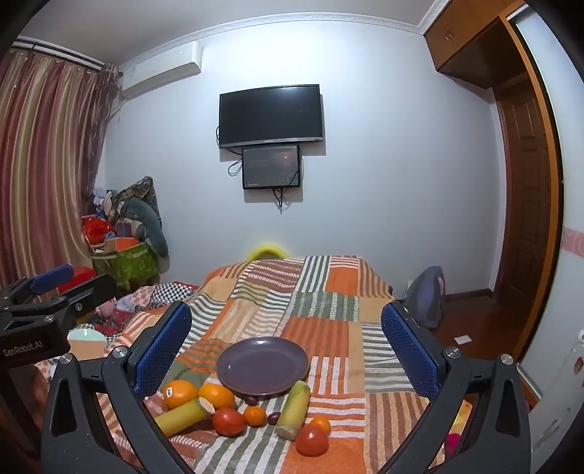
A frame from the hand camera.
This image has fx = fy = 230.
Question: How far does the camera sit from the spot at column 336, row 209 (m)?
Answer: Approximately 1.53 meters.

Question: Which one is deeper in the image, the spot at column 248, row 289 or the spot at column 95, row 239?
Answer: The spot at column 95, row 239 is further away.

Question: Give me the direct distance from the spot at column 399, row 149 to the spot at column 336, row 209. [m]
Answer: Straight line: 0.66 meters.

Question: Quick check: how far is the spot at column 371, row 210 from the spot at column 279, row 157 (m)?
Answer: That's roughly 0.73 meters.

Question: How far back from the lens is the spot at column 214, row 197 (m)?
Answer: About 1.60 meters from the camera.

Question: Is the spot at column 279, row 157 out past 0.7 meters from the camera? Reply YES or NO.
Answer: YES

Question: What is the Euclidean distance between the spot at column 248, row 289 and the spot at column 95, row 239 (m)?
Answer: roughly 1.49 meters

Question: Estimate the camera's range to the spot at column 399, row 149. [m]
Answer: 1.38 meters or so.

